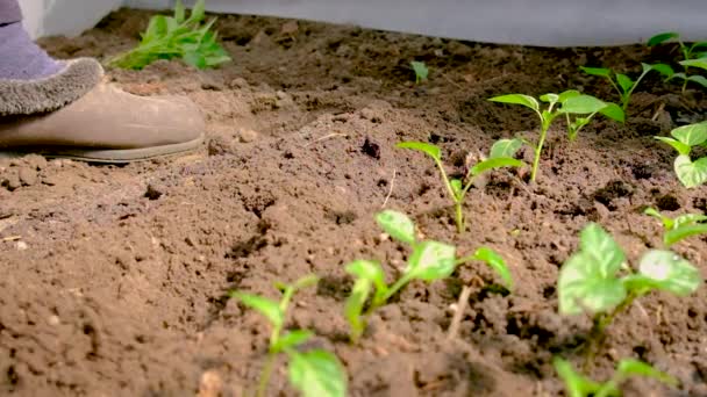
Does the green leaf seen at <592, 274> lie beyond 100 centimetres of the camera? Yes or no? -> no
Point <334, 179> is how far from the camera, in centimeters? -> 94.0 centimetres
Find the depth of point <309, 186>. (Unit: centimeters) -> 90.9 centimetres
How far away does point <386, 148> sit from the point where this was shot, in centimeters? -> 100.0 centimetres
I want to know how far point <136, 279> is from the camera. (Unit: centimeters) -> 82.4 centimetres
